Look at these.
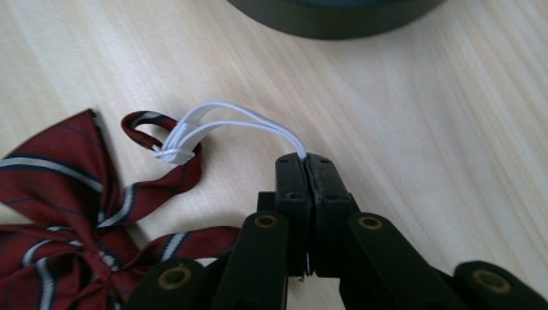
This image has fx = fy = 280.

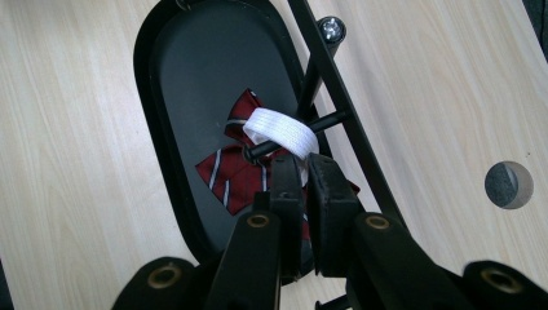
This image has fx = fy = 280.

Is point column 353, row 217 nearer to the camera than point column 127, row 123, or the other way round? point column 353, row 217
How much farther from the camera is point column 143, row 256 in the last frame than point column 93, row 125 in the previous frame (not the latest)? 156 millimetres
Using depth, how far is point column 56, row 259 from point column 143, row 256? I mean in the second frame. 90 millimetres
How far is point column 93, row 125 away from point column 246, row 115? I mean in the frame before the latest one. 70 millimetres
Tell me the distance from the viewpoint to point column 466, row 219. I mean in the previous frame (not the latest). 126 millimetres
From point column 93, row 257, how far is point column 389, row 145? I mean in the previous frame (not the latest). 137 millimetres
